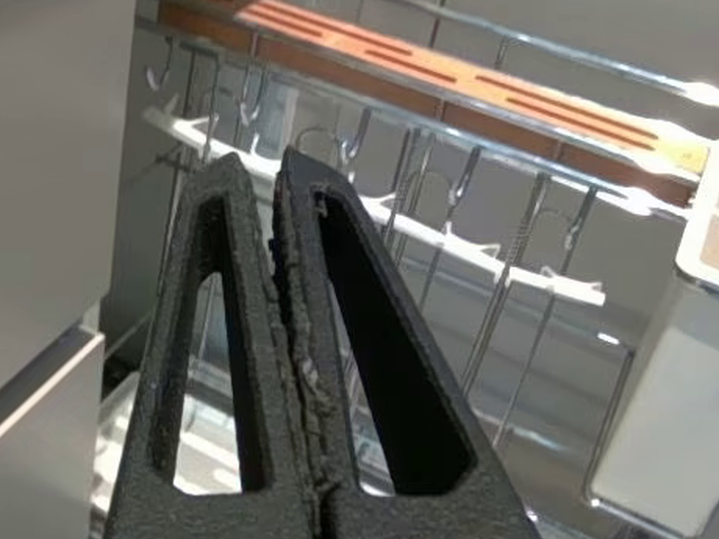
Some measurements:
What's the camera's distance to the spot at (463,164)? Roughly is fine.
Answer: 64cm.
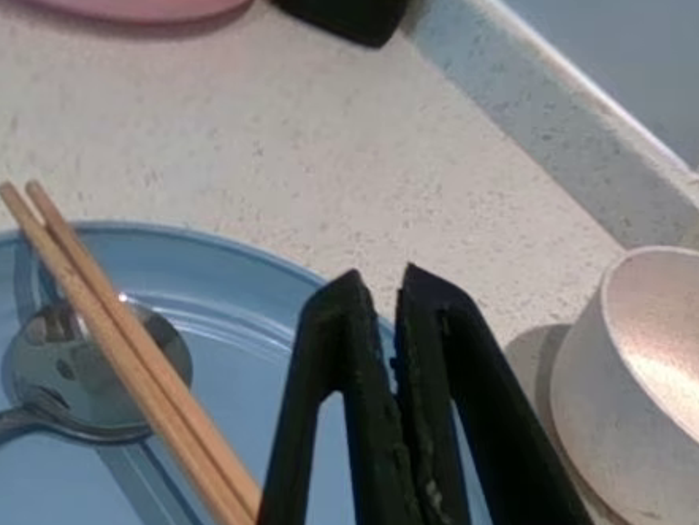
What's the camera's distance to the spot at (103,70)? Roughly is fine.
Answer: 42cm.
